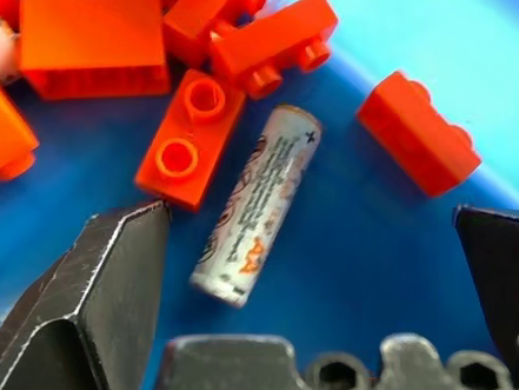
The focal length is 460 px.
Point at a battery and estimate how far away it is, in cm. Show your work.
Location: (257, 205)
Endpoints: (215, 296), (304, 111)
Apparent span = sqrt((304 - 215)^2 + (296 - 111)^2) = 205 px
Actual span ≈ 5.1 cm
Depth = focal length * actual span / apparent span = 460 * 5.1 / 205 = 11.4 cm
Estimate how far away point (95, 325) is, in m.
0.06
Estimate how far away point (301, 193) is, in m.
0.12
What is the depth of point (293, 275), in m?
0.12
